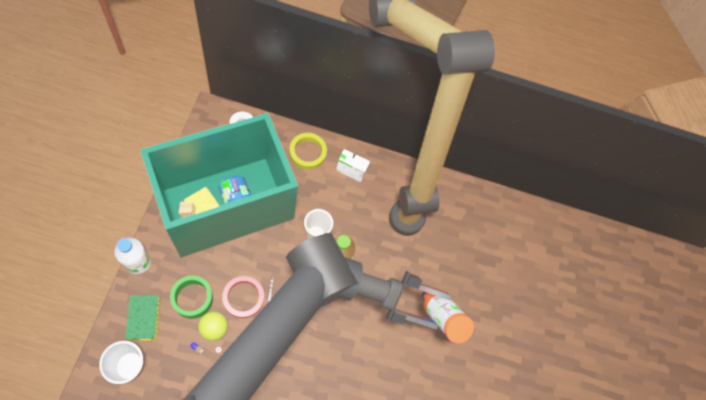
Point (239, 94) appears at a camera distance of 5.5 ft.
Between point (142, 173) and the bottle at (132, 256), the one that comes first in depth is the bottle at (132, 256).
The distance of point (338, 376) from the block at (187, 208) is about 1.8 ft.
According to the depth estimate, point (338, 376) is 4.4 ft from the camera.
